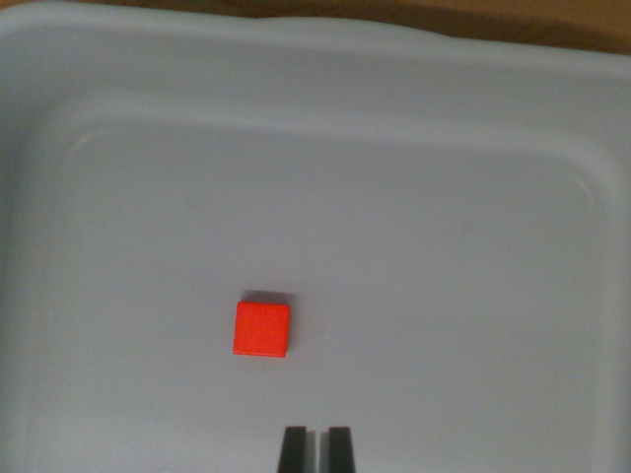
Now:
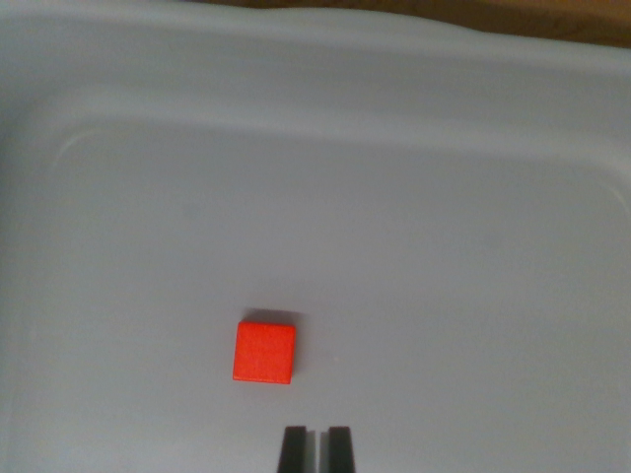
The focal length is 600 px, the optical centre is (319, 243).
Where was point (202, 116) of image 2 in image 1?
[203, 116]
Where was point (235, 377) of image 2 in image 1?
[235, 352]
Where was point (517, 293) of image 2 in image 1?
[491, 274]
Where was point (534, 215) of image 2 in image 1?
[507, 203]
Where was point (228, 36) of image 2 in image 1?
[226, 43]
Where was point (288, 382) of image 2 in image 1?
[283, 356]
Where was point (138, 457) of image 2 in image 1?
[147, 427]
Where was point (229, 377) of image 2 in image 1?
[229, 352]
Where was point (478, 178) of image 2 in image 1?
[455, 170]
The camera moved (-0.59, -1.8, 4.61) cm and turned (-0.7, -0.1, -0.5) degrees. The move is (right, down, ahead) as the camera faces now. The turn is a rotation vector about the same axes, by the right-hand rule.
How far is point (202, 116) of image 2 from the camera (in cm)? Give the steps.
In image 1: (203, 116)
Lens distortion: small
With the camera's turn undone = (203, 116) rotated by (0.7, 0.1, 0.5) degrees = (205, 107)
Parallax in y = 107 - 116 = -9 px, too small to triangulate
Depth ~ 48.6 cm
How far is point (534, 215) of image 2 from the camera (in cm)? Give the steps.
In image 1: (507, 203)
Lens distortion: small
With the camera's turn undone = (507, 203) rotated by (0.7, 0.1, 0.5) degrees = (509, 197)
Parallax in x = 509 - 534 = -25 px
Pixels from centre = 509 - 319 = 190 px
Depth = (focal length * move right - pixels from centre * move ahead) / parallax = (600 * (-0.59) - 190 * 4.61) / (-25) = (-354 - 875.9) / (-25) = -1229.9 / (-25) = 49.2 cm
